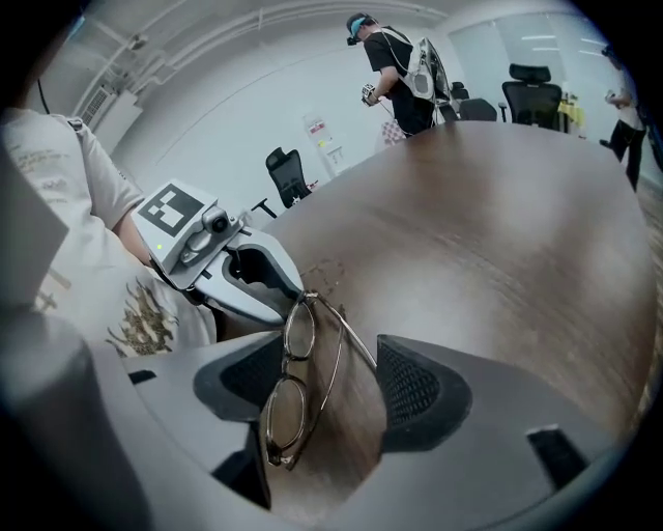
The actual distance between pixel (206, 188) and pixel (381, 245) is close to 95.0 in.
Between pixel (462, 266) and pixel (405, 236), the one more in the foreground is pixel (462, 266).
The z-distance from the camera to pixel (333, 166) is 76.3 in.
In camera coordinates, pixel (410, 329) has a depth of 4.9 in.
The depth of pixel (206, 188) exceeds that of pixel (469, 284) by 60.8 in.
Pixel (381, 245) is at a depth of 8.3 in.
